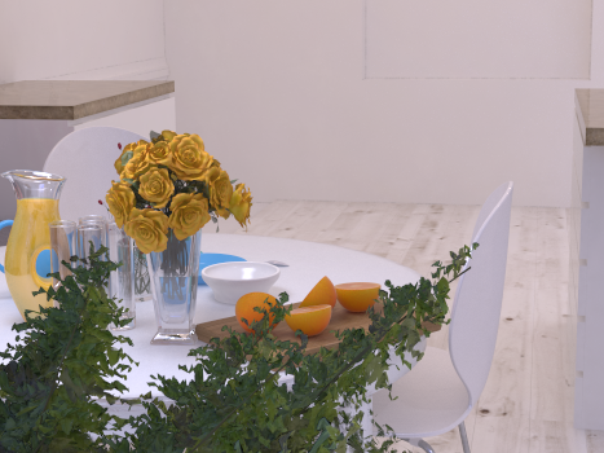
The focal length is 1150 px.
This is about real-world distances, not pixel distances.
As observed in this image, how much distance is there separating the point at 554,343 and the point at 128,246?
2356 mm

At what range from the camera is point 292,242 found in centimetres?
260

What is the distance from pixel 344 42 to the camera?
252 inches

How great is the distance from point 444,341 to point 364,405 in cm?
216

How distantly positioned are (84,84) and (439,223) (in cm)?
223

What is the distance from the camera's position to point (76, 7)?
17.5ft

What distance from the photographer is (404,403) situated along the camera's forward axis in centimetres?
217

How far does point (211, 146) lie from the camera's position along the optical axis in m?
6.68

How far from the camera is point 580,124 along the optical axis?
350 centimetres

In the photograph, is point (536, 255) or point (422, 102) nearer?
point (536, 255)

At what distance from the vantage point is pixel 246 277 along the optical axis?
7.16 feet

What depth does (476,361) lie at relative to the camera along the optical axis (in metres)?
2.04

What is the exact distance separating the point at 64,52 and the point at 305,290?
11.0 ft

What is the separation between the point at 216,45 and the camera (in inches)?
258

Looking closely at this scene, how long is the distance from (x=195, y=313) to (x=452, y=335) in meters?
0.45

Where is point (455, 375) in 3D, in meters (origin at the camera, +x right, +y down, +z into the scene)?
(0.30, 0.30, 2.29)

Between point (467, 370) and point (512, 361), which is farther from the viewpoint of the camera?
point (512, 361)

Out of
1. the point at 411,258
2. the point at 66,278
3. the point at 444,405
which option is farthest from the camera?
the point at 411,258

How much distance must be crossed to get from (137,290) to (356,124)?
14.7 ft

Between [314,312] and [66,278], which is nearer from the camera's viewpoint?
[66,278]

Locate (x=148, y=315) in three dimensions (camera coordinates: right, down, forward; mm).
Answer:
(-273, 157, 2025)

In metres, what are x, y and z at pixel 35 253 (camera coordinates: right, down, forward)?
(-0.45, 0.04, 1.92)

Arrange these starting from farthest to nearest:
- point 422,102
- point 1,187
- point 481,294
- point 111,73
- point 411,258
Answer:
1. point 422,102
2. point 111,73
3. point 411,258
4. point 1,187
5. point 481,294
